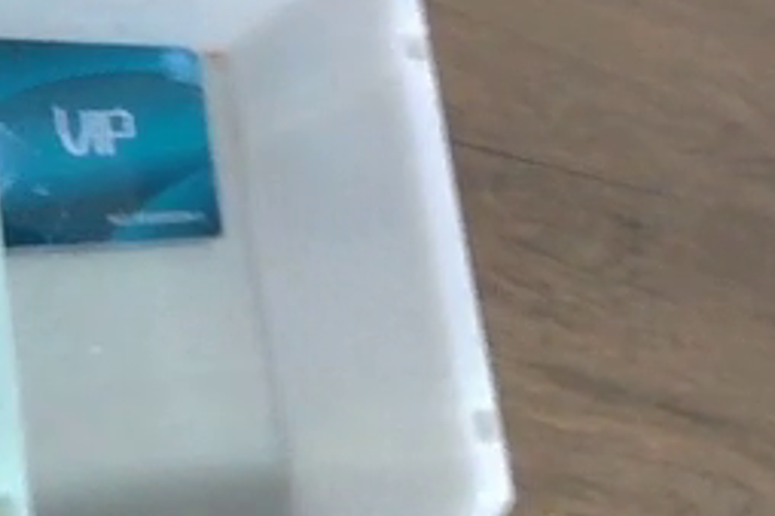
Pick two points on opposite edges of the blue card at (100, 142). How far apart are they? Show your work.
Actual size ≈ 5.3 cm
Opposite edges: (91, 43), (109, 241)
Apparent size = √((109 - 91)² + (241 - 43)²) = 199 px
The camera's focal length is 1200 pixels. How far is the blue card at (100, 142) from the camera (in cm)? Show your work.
Depth = focal length · actual size / apparent size = 1200 · 5.3 / 199 = 32.0 cm
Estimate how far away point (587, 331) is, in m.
0.403
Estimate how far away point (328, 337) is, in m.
0.307
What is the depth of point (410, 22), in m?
0.287
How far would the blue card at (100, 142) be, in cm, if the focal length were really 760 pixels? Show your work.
Depth = focal length · actual size / apparent size = 760 · 5.3 / 199 = 20.2 cm
